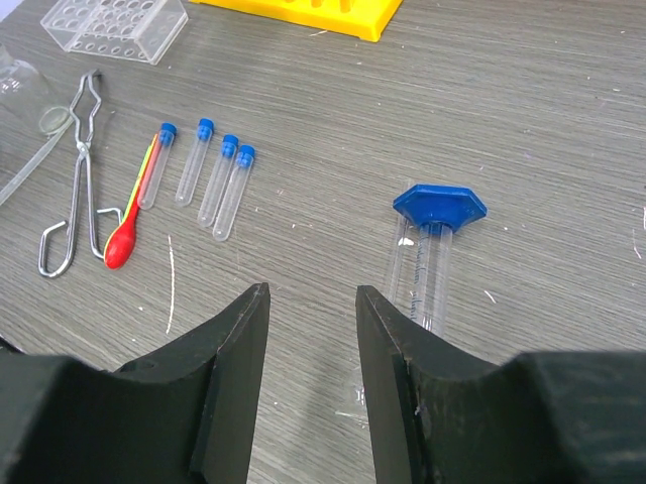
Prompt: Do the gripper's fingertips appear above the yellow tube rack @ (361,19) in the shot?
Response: No.

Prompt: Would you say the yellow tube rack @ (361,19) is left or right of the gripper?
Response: Right.

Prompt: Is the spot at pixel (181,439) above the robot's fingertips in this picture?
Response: No.

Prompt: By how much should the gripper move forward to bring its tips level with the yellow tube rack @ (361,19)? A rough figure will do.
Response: 0.31 m.

